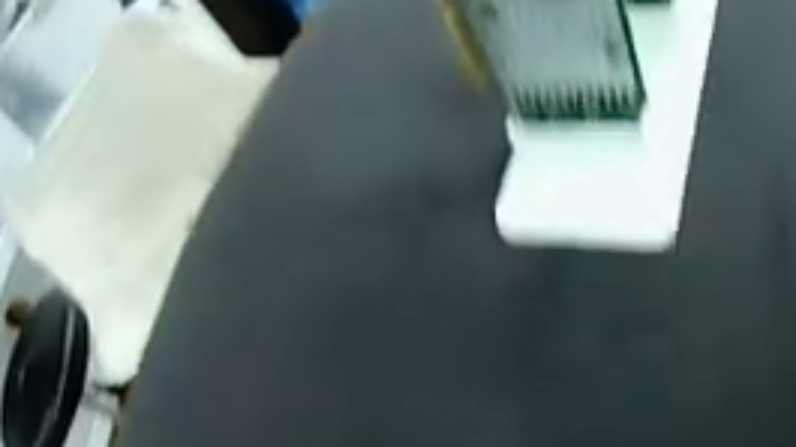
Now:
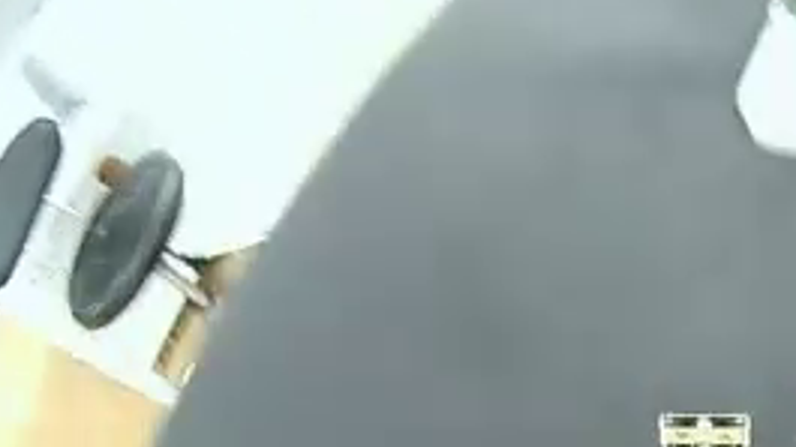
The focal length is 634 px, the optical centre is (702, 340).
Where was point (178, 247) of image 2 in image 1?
[97, 377]
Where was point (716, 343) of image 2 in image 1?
out of view
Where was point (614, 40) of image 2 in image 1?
[383, 160]
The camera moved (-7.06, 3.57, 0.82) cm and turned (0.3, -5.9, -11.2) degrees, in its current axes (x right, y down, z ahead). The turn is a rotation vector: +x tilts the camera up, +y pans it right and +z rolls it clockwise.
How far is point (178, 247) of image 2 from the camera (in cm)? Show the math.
In image 1: (97, 377)
Lens distortion: too large to triangulate
Estimated depth ~ 73.6 cm
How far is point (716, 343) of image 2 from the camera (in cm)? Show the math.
In image 1: out of view, so can't triangulate
Estimated depth ~ 23.3 cm
